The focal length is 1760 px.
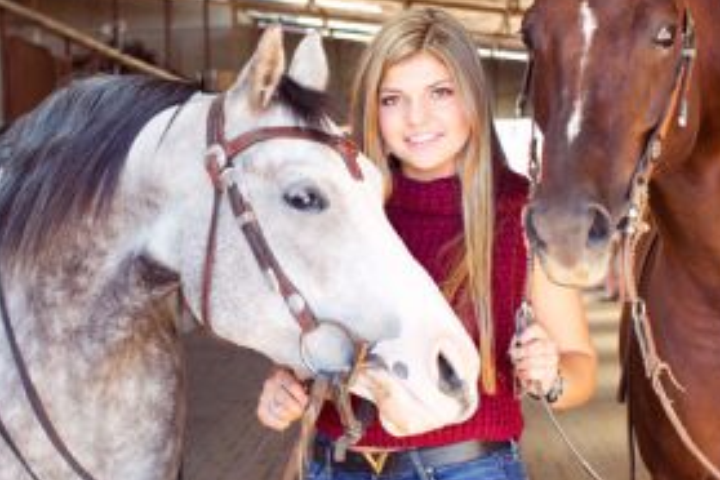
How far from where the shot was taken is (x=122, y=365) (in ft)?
9.11

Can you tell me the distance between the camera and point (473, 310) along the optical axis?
2360 mm

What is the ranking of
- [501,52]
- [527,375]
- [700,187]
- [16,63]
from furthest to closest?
[501,52] > [16,63] > [700,187] > [527,375]

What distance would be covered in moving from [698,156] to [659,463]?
0.61m

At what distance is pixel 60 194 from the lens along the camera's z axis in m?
2.72

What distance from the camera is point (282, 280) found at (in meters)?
2.30

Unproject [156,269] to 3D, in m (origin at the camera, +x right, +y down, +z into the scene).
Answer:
(-0.31, 0.04, 2.67)

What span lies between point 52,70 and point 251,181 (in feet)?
34.1

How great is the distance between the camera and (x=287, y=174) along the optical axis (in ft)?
7.60

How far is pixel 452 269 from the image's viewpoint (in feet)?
7.80

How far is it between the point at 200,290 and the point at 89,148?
0.39 meters

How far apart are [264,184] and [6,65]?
28.8ft

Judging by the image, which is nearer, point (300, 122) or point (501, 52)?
point (300, 122)

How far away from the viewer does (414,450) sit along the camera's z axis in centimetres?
222

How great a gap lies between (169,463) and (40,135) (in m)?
0.58

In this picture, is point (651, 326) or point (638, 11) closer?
point (638, 11)

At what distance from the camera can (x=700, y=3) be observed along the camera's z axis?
8.96 feet

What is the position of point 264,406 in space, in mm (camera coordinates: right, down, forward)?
(-125, 218, 2310)

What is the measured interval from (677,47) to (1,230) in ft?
3.63

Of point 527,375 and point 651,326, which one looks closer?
point 527,375

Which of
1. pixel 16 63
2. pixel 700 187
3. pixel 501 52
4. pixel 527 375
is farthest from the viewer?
pixel 501 52

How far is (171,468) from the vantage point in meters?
2.93

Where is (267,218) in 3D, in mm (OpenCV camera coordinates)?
(-124, -29, 2339)
